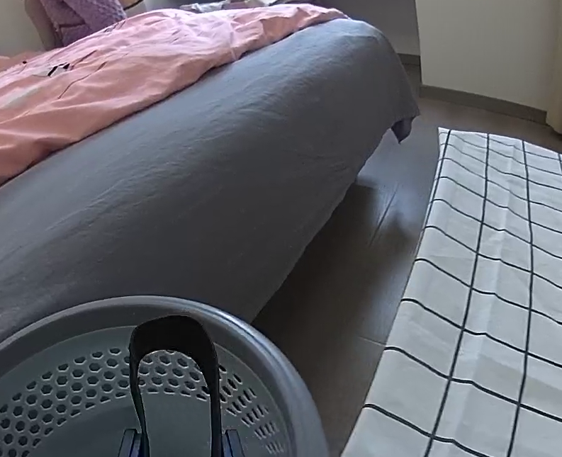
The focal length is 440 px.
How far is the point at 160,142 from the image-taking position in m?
0.48

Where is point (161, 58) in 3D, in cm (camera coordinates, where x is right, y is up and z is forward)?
(-16.4, 26.6, 61.2)

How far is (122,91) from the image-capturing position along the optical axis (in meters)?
0.55

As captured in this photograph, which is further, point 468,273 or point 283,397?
point 468,273

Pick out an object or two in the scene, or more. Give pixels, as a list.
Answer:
- black loop band (173, 356)

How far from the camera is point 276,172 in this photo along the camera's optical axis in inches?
23.67

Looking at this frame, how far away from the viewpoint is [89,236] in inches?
14.64

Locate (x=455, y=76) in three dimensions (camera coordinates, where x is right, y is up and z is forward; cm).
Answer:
(78.9, 69.7, 174.8)

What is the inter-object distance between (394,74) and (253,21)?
395 mm

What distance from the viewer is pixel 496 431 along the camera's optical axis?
0.642 feet

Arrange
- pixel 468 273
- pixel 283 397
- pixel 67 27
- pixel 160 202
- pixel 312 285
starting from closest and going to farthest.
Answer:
pixel 283 397
pixel 468 273
pixel 160 202
pixel 312 285
pixel 67 27

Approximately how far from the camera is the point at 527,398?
21.0 cm

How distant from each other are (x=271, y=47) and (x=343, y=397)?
2.137 feet

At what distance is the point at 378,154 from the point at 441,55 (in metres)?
0.70

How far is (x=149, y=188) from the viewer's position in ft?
1.41

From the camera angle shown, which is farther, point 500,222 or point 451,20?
point 451,20

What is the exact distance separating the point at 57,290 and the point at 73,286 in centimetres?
1.5

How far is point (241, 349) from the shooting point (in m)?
0.24
